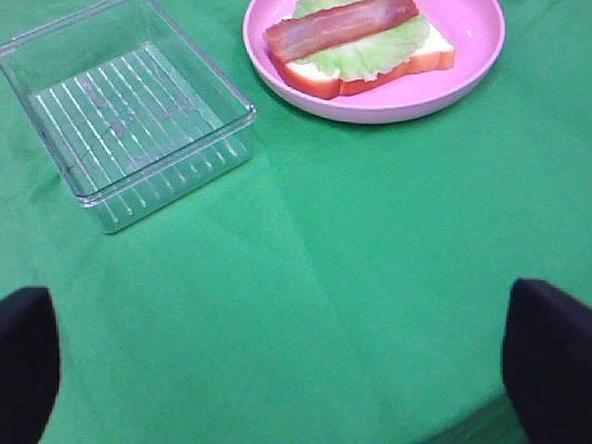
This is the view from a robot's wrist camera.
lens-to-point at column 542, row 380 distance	11.1 cm
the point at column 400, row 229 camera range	42.8 cm
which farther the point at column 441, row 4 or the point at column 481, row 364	the point at column 441, row 4
